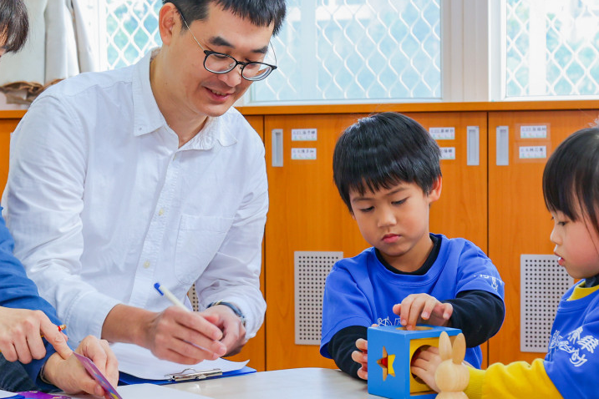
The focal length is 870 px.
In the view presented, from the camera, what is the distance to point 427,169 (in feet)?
5.83

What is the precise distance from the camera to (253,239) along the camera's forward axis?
1.98m

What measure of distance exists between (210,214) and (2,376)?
56cm

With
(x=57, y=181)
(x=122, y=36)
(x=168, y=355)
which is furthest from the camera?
(x=122, y=36)

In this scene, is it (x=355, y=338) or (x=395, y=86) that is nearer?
(x=355, y=338)

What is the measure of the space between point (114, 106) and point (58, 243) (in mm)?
336

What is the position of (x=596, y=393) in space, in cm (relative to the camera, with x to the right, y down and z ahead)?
(41, 27, 125)

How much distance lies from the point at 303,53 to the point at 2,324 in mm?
3013

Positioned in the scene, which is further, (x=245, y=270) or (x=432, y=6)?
(x=432, y=6)

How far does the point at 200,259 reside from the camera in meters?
1.90

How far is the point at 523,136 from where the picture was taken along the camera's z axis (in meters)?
3.46

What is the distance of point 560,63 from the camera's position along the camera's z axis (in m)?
3.99

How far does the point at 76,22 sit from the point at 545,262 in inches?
91.9

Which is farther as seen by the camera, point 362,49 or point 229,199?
point 362,49

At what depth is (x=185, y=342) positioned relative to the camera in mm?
1429

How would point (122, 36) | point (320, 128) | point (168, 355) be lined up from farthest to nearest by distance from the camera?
point (122, 36) > point (320, 128) > point (168, 355)

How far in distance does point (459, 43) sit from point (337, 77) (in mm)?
568

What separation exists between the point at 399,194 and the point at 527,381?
577 mm

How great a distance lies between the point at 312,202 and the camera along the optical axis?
3560 mm

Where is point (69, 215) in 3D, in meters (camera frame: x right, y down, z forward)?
(-0.46, 0.03, 1.71)

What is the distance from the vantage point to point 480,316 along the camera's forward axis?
1.56m

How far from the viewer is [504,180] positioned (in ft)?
11.4

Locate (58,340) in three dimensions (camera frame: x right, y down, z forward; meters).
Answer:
(-0.37, 0.21, 1.30)
